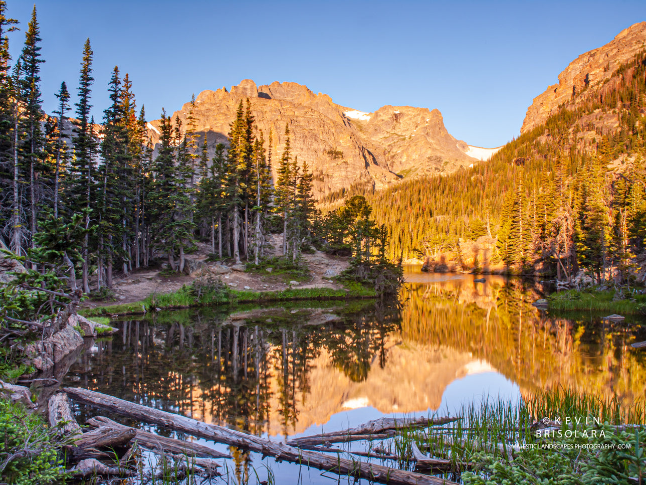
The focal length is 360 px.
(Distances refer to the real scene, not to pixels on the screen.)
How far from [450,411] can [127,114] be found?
4248 cm

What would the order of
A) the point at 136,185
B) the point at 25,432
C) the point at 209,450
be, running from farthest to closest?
the point at 136,185 > the point at 209,450 > the point at 25,432

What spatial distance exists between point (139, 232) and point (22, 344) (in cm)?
3735

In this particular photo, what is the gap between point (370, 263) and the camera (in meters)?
40.4

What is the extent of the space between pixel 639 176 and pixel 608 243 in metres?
14.3

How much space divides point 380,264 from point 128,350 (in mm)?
28247

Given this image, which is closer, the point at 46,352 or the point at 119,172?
the point at 46,352

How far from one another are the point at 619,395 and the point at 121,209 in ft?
111

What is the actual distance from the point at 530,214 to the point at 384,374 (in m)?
68.9

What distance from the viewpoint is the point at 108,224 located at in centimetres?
2552

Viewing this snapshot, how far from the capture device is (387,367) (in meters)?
16.2

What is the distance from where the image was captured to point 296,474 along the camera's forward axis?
23.6 ft

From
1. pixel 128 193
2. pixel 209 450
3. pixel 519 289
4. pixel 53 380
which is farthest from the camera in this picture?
pixel 519 289

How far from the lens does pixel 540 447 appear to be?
5.91 metres

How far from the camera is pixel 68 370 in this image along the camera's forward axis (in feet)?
44.0

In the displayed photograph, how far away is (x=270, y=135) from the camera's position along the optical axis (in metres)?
63.2

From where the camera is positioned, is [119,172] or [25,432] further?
[119,172]

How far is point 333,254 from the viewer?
5756cm

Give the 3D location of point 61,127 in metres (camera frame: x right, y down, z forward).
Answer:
(-18.71, -8.23, 25.53)

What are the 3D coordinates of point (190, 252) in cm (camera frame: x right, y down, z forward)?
(-1595, 114, 4334)

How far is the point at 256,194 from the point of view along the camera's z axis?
41.2 metres

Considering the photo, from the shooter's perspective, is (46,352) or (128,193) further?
(128,193)

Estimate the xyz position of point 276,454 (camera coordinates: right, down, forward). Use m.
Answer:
(-0.97, 4.35, 7.47)
